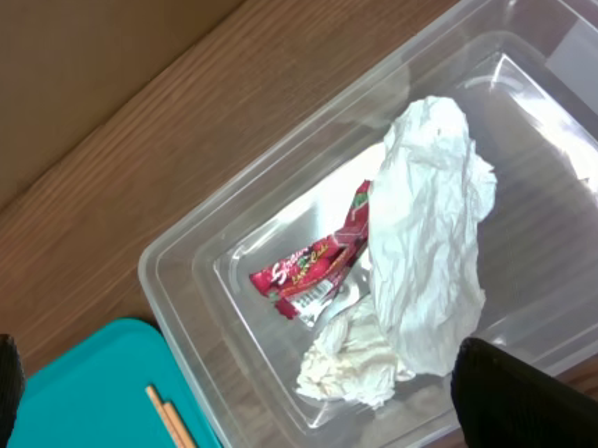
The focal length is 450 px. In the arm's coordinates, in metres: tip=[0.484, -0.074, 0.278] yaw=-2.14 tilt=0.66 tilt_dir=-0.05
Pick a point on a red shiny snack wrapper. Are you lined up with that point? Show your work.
Red shiny snack wrapper: at (314, 267)
Where the gripper would land if lowered straight down: (364, 285)
Gap right in the image: about -0.031 m
Gap up in the image: about 0.015 m
Image right, in the arm's axes = (cos(yaw), sin(yaw)) = (cos(-2.14), sin(-2.14)) = (-0.539, -0.842)
Image up, in the arm's axes = (-sin(yaw), cos(yaw)) = (0.842, -0.539)
Move = gap right * image right + gap up * image up = -0.031 * (-0.539, -0.842) + 0.015 * (0.842, -0.539) = (0.029, 0.018) m
Goal = tip + move = (0.484, -0.074) + (0.029, 0.018) = (0.513, -0.056) m
Length of the move = sqrt(0.029^2 + 0.018^2) = 0.034 m
Lined up (within 0.02 m)? 0.034 >= 0.02, so no
